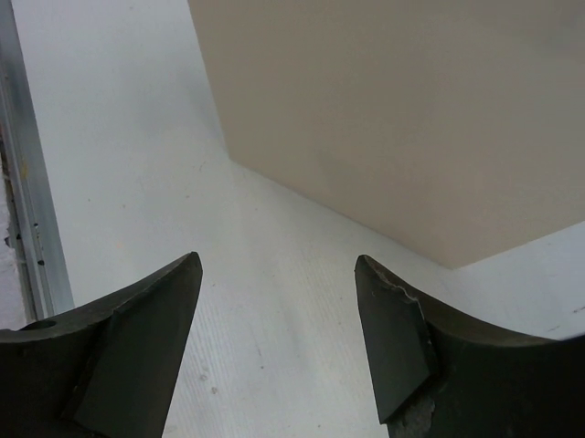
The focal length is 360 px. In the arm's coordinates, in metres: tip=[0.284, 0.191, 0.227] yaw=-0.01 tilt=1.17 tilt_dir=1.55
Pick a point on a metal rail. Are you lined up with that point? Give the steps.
Metal rail: pixel (32, 182)
Spot straight below the gripper: (277, 301)
Gap right in the picture ≈ -0.262 m
Gap up in the picture ≈ 0.118 m
Picture right, in the arm's axes = (cos(yaw), sin(yaw)) = (cos(-0.01), sin(-0.01)) = (1.000, -0.010)
Picture up, in the arm's axes = (-sin(yaw), cos(yaw)) = (0.010, 1.000)
Move = gap right × picture right + gap up × picture up = -0.262 × (1.000, -0.010) + 0.118 × (0.010, 1.000) = (-0.261, 0.121) m
Target = tip + move = (0.284, 0.191) + (-0.261, 0.121) = (0.023, 0.312) m
Distance to move = √((-0.261)² + 0.121²) = 0.288 m
Lined up (within 0.02 m)? 0.288 ≥ 0.02, so no
